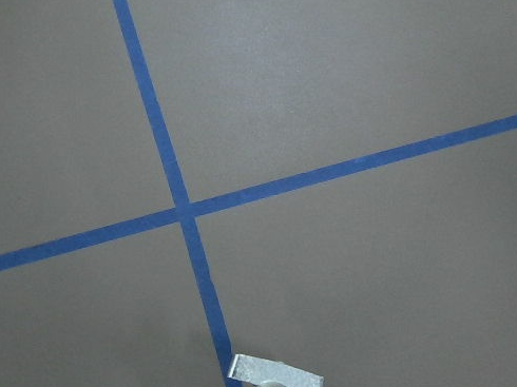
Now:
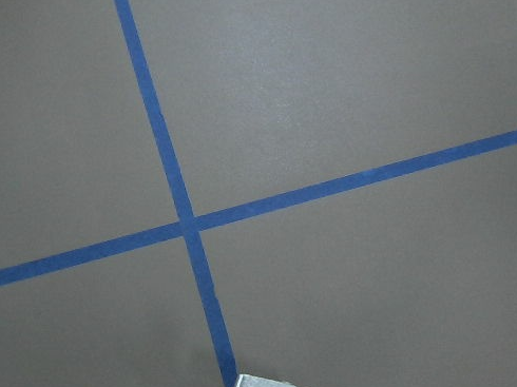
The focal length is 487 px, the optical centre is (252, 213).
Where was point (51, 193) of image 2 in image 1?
[49, 180]
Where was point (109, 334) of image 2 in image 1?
[107, 317]
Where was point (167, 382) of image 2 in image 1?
[164, 363]
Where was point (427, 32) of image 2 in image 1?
[419, 20]
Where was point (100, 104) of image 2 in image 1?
[96, 93]
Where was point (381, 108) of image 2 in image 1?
[373, 95]
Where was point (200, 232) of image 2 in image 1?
[196, 218]
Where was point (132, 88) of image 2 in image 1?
[127, 76]
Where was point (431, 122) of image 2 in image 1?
[421, 110]
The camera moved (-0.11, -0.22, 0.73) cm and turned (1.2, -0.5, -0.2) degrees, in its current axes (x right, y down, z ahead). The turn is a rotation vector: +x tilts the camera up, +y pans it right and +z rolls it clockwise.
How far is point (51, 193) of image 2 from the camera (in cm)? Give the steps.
In image 1: (49, 180)
Lens distortion: small
With the camera's turn undone = (49, 180) rotated by (-1.2, 0.5, 0.2) degrees = (54, 190)
Parallax in x = 54 - 51 = 3 px, too small to triangulate
Depth by eye ≈ 31.1 cm
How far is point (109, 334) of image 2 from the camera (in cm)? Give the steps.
In image 1: (107, 317)
Lens distortion: small
With the camera's turn undone = (107, 317) rotated by (-1.2, 0.5, 0.2) degrees = (111, 327)
Parallax in y = 327 - 334 = -7 px, too small to triangulate
Depth by eye ≈ 28.7 cm
